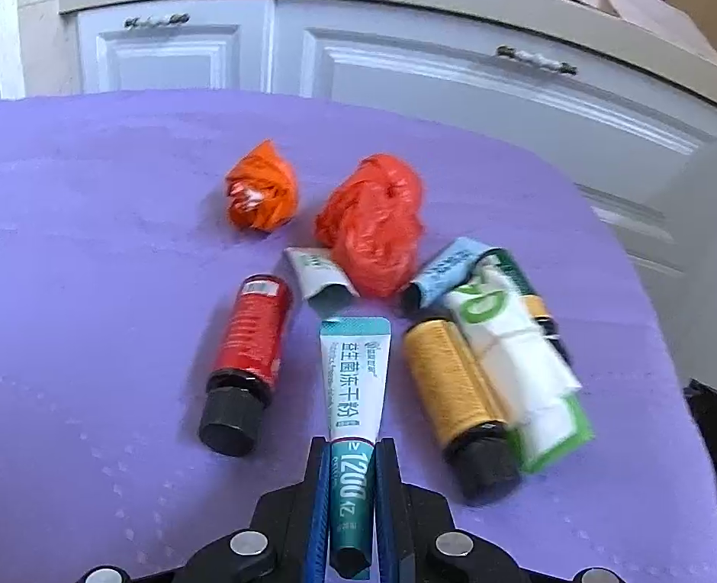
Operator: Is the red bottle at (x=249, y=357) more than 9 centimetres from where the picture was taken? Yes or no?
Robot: Yes.
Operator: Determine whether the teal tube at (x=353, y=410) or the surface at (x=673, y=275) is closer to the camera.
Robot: teal tube at (x=353, y=410)
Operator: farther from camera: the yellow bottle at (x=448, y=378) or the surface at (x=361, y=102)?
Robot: surface at (x=361, y=102)
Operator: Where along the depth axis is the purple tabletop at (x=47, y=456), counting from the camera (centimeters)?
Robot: 13.2
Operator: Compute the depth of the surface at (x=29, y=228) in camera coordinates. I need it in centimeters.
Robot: 24.3
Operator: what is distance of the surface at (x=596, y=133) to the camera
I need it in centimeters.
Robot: 63.6
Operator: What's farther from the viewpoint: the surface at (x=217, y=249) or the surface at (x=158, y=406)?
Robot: surface at (x=217, y=249)
